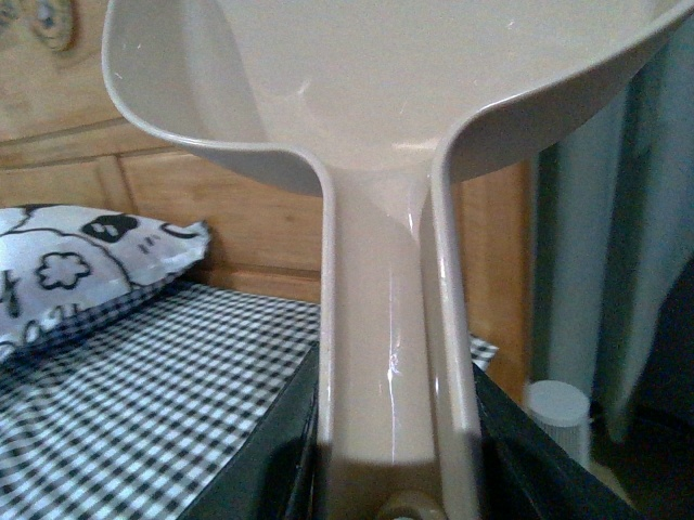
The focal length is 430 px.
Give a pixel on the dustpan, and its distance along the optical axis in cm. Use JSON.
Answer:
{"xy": [381, 76], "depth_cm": 18.9}

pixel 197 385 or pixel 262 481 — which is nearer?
pixel 262 481

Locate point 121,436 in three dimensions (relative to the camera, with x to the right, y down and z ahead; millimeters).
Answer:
(-228, 173, 435)

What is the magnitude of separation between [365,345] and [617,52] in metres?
0.082

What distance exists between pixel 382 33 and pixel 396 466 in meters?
0.181

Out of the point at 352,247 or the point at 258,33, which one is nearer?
the point at 352,247

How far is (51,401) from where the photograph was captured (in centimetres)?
50.6

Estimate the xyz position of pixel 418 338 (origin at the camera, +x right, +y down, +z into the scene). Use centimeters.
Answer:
(1.5, 1.5, 8.9)

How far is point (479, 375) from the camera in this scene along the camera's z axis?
95 millimetres

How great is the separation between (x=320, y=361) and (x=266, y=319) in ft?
1.872

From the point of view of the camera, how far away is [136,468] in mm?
396

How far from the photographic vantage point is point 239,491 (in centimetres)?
6.1

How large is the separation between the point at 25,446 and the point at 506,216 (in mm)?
568

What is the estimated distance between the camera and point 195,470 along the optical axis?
38.6 cm

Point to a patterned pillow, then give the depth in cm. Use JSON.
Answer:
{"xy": [76, 255], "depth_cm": 61.9}

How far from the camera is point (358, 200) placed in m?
0.109

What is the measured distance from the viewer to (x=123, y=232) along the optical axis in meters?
0.698

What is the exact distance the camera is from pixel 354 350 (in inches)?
3.45
